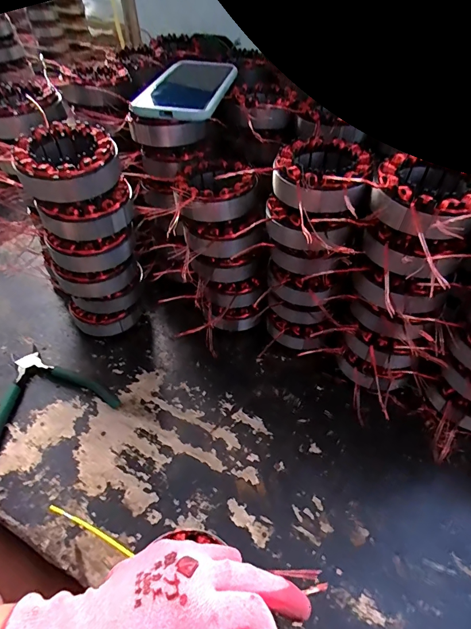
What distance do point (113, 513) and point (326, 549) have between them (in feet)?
0.621

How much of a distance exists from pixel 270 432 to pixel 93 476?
0.179 meters

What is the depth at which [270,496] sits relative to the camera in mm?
334

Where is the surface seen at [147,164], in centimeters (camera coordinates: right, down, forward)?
(-10.4, -17.8, 42.5)

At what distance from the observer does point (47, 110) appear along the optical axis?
0.376m

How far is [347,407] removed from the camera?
39.7 cm

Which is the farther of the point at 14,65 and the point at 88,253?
the point at 14,65

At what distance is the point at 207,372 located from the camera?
1.424 feet

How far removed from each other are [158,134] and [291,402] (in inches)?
12.91

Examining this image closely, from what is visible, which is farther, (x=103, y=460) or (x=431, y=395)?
(x=431, y=395)

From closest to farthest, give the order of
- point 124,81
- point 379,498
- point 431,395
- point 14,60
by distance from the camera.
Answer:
point 379,498
point 431,395
point 124,81
point 14,60

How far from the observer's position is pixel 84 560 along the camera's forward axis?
0.296 metres

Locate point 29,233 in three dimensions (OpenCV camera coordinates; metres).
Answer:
(-0.278, -0.110, 0.485)

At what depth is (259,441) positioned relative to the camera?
1.218ft

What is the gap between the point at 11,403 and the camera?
394 millimetres

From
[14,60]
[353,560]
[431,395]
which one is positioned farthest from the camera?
[14,60]

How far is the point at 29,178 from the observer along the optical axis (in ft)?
0.980

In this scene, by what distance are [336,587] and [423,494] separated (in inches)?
4.67

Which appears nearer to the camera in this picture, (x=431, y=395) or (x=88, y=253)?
(x=88, y=253)

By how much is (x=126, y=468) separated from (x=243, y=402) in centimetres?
13.7

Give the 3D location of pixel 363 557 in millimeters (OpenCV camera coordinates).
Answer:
(108, 204, 302)

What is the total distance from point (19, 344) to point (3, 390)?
0.213ft

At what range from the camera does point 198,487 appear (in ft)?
1.109
